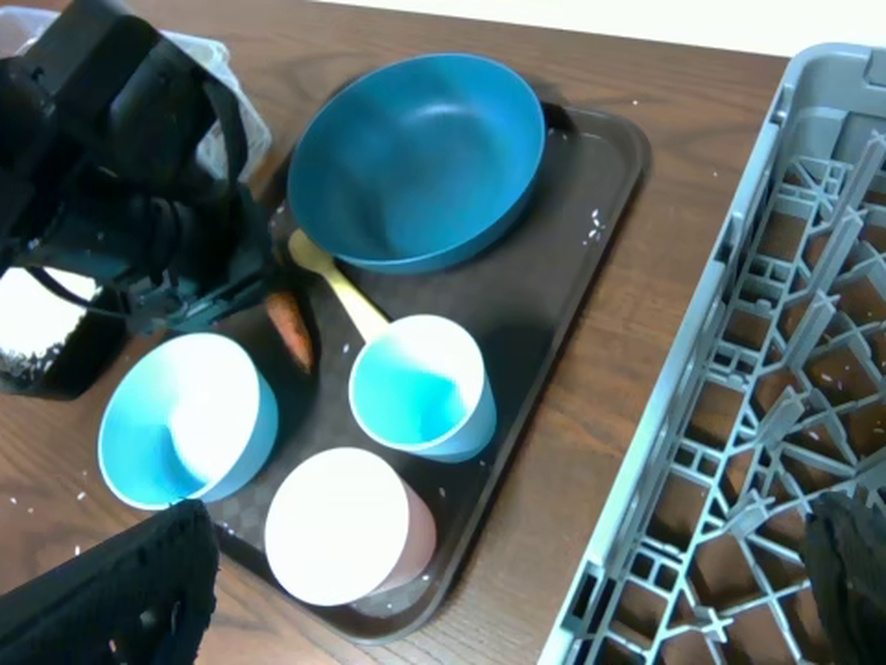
On a round trip from its current spot to the pink cup at [349, 519] and back, does the gripper's outbound leg head left in the camera view?
a. no b. yes

b

To get rid of the bowl at [191, 418] with a single half-width crop, which side should I cut away, right or left?
a. left b. right

a

